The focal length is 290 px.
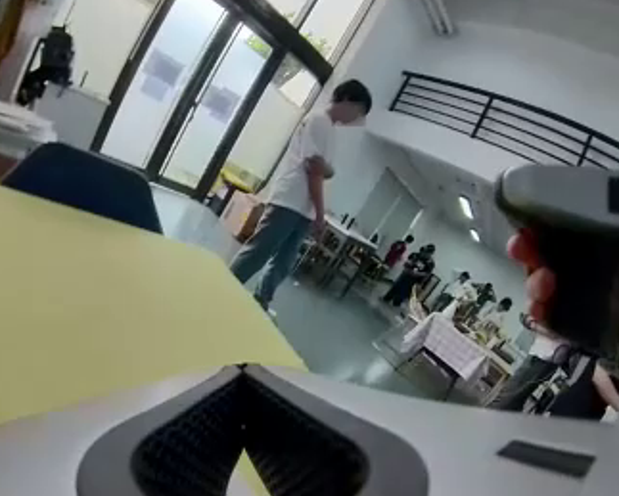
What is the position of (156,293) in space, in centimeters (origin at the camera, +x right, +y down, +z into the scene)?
(-25.3, 8.2, 43.9)

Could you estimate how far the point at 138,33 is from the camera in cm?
220.7

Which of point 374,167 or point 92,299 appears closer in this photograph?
point 92,299

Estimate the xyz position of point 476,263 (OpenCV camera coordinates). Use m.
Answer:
(3.500, 0.348, 5.993)

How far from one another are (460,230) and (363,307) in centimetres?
363.7

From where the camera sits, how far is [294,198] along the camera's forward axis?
5.295ft

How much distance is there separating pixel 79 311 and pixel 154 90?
3342mm

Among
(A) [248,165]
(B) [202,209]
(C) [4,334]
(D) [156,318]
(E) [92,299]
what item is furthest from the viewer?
(A) [248,165]

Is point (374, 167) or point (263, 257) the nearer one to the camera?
point (263, 257)

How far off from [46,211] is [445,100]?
5328 mm

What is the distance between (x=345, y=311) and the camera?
11.224ft

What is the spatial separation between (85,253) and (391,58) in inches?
211.72

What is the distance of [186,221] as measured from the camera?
293.4 cm

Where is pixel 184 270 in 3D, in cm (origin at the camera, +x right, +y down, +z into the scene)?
(-25.6, 5.1, 56.5)

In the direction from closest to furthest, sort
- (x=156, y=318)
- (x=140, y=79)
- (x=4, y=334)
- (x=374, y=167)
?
(x=4, y=334) → (x=156, y=318) → (x=140, y=79) → (x=374, y=167)

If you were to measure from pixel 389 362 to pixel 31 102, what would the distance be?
13.314 feet

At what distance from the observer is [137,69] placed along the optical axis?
94.10 inches

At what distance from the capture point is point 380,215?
6.57m

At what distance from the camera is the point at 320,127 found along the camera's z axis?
156.2 cm

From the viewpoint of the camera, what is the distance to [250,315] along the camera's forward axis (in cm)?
58.2

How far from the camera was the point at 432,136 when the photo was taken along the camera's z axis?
4.30 m

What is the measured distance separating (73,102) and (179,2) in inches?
65.73

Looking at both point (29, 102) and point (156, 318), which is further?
point (29, 102)
